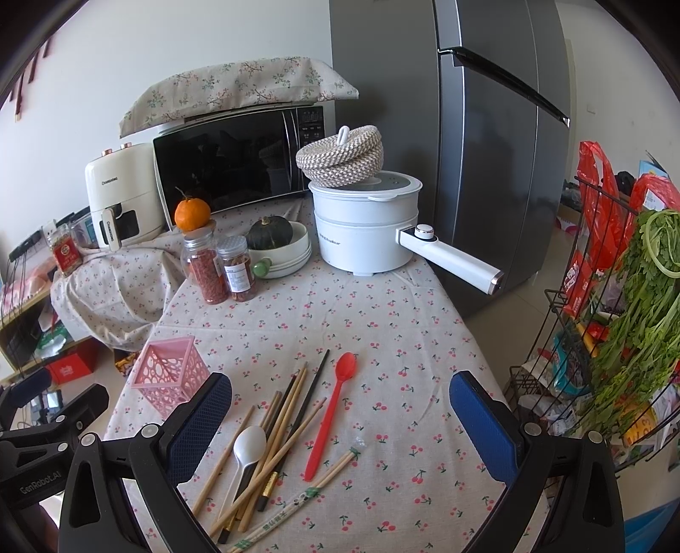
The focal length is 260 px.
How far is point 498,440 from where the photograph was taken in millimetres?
64

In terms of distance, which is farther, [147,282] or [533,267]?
[533,267]

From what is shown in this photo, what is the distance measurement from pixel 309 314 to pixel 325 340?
2.78 inches

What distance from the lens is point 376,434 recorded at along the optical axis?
27.7cm

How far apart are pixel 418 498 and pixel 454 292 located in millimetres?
625

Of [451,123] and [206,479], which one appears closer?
[206,479]

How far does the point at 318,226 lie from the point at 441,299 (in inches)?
11.29

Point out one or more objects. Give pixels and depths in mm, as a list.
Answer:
- chopsticks [278,455]: 248 mm
- fridge [489,128]: 448 mm

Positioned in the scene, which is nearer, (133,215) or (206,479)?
(206,479)

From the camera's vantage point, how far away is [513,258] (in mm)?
800

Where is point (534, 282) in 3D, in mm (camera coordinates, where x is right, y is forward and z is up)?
(921, 1009, 80)

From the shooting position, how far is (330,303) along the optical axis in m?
0.480

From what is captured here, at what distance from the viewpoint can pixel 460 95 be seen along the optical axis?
0.381 m

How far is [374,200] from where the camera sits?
417 mm

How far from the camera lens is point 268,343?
407 millimetres

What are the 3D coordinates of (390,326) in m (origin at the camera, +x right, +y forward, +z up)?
(0.079, 0.426, -0.044)

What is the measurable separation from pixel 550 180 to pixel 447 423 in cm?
100.8

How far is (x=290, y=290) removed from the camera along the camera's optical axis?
516 mm
